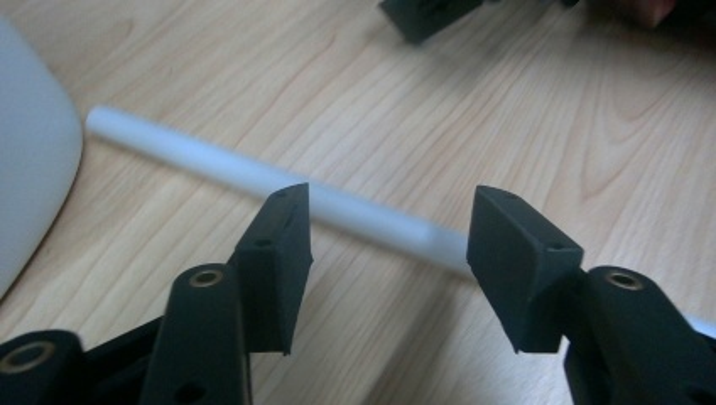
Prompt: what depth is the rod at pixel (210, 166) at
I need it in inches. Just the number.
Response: 5.2

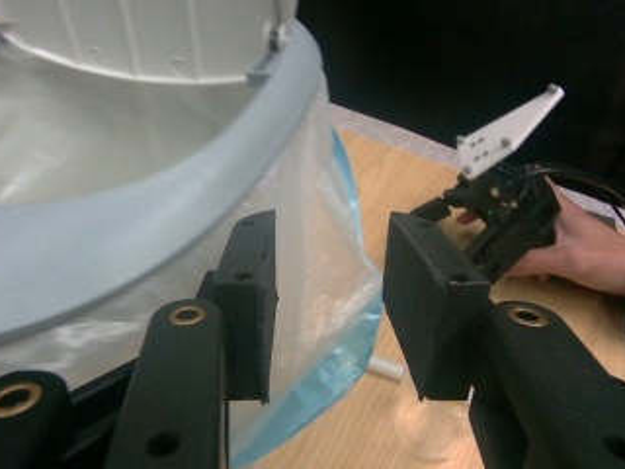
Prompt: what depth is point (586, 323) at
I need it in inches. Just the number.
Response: 15.0

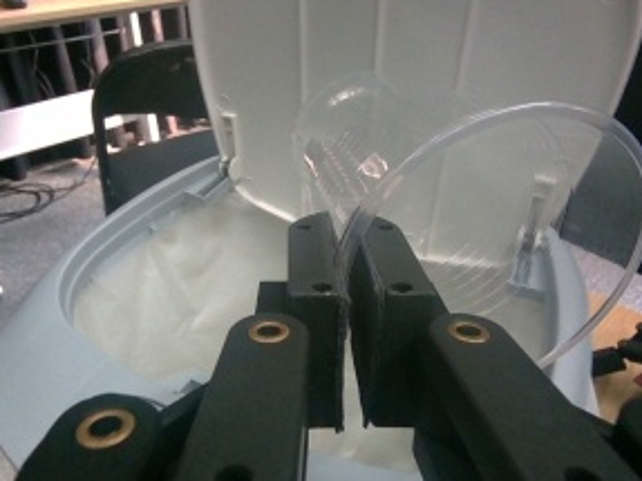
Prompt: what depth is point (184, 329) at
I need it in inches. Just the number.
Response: 10.8

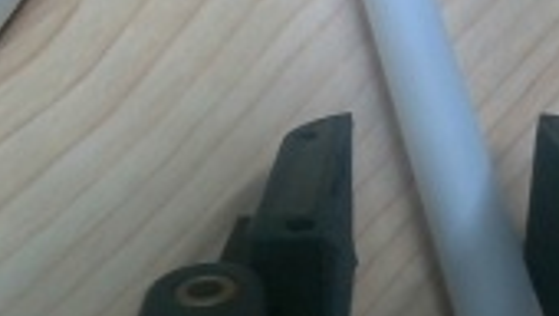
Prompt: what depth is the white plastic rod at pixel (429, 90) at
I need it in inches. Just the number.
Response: 4.4

